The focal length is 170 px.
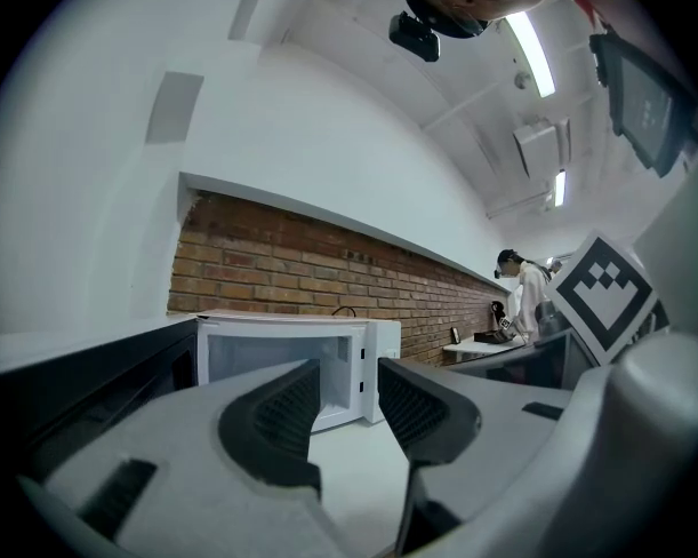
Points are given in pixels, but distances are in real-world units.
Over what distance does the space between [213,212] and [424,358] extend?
141.8cm

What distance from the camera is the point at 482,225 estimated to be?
2134 millimetres

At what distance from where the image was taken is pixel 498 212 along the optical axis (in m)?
2.645

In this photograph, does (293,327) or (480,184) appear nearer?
(293,327)

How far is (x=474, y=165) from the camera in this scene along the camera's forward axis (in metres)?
2.038

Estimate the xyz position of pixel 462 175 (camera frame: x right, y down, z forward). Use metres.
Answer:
(1.722, -1.565, 2.099)

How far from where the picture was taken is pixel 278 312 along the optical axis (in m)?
0.627

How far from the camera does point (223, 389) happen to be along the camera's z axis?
0.062 metres

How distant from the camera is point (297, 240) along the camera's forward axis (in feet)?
2.352

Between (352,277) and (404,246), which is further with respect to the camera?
(404,246)

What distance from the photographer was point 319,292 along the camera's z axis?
73.6cm

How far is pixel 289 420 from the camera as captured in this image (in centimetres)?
7.6

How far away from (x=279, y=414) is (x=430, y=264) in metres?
1.403

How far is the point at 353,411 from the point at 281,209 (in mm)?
766

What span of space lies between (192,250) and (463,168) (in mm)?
3326

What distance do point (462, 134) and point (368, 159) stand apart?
200.6 centimetres

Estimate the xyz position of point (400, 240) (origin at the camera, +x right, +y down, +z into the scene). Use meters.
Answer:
(0.285, -0.212, 0.918)

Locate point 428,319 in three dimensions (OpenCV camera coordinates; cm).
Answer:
(57.4, 29.4, 116.1)

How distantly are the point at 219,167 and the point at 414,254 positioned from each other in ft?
3.875

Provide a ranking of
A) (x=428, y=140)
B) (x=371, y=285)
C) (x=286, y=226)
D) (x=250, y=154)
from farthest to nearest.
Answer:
(x=428, y=140) > (x=371, y=285) > (x=286, y=226) > (x=250, y=154)

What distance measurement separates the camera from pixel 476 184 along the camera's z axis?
2.411 metres

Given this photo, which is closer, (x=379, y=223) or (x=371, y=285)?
(x=379, y=223)

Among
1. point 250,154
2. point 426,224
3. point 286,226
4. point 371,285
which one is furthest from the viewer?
point 426,224
